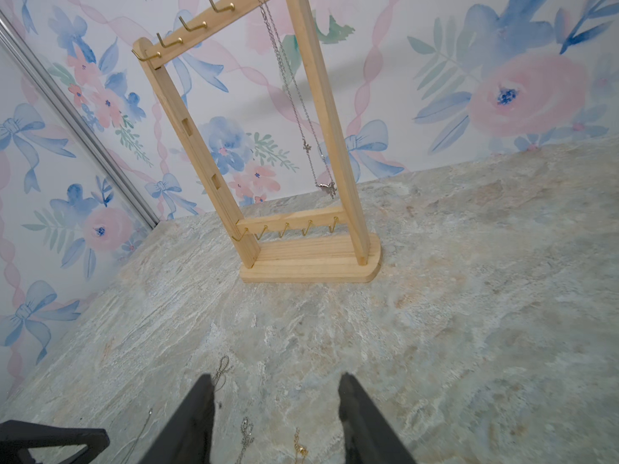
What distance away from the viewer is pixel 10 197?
58.7cm

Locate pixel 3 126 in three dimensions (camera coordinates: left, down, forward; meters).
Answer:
(0.708, -0.227, 0.583)

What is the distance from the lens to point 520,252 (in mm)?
381

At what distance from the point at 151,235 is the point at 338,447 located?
0.757 metres

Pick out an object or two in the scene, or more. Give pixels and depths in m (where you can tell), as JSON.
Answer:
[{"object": "pine jewelry display stand", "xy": [309, 259], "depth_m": 0.483}, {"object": "gold chain", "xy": [299, 449]}]

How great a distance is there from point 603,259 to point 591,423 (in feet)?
0.565

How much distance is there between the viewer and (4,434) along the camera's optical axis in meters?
0.196

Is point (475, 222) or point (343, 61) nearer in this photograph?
point (475, 222)

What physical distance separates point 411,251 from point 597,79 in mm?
352

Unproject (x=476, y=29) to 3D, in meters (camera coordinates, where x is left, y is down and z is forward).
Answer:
(-0.245, -0.280, 0.445)

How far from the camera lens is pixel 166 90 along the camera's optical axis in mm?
364

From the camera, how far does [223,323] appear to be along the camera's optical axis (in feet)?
1.513

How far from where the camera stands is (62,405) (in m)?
0.450

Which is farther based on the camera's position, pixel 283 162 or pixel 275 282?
pixel 283 162

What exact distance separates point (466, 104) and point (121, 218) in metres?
0.919

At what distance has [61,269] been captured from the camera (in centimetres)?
67.1

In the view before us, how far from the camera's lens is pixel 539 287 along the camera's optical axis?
343 millimetres

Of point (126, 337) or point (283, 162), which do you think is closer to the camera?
point (126, 337)
